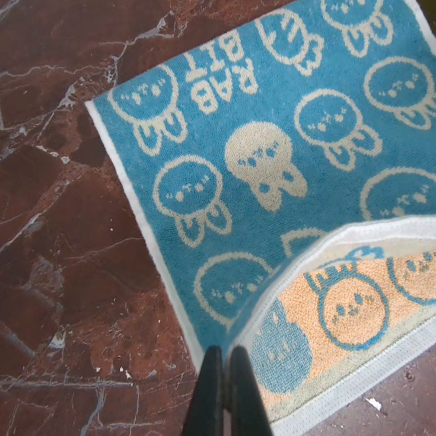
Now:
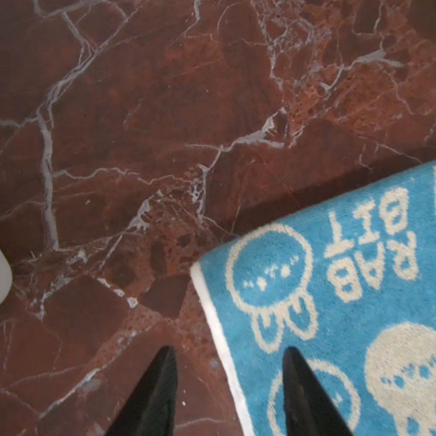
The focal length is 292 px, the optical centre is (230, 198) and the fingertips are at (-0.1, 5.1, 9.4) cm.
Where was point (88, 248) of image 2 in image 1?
[28, 125]
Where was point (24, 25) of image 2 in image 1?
out of view
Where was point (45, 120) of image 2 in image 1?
out of view
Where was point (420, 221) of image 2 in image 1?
[253, 50]
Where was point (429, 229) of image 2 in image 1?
[261, 56]
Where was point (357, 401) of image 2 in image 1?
[220, 178]
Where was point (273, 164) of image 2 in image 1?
[167, 50]
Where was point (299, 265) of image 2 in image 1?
[167, 86]
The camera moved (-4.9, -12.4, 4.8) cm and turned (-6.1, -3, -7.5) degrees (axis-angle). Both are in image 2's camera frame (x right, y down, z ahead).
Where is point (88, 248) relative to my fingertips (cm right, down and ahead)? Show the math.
In image 1: (28, 125)
Lens distortion: small
With the camera's turn undone = (28, 125) rotated by (6.1, 3, 7.5) degrees = (56, 69)
Parallax in y = 69 - 248 = -179 px
Pixels from centre = 69 - 198 = -129 px
Depth = (focal length · move down - pixels from centre · move ahead) / parallax = (292 · (-12.4) - (-129) · 4.8) / (-179) = (-3620.8 - (-619.2)) / (-179) = -3001.6 / (-179) = 16.8 cm
Right of the camera ≈ -8.2 cm
Down from the camera ≈ 2.7 cm
Offset = (right, down, depth) - fingertips = (-8.2, 2.7, 16.8) - (-0.1, 5.1, 9.4) = (-8.1, -2.4, 7.4) cm
Would closing now pinch that exact spot? no
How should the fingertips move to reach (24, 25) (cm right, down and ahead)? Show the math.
In image 1: out of view, so can't triangulate
Estimated depth ≈ 18.5 cm
Right of the camera ≈ -13.1 cm
Down from the camera ≈ -10.3 cm
Offset = (right, down, depth) - fingertips = (-13.1, -10.3, 18.5) - (-0.1, 5.1, 9.4) = (-13.0, -15.4, 9.1) cm
Would closing now pinch that exact spot? no
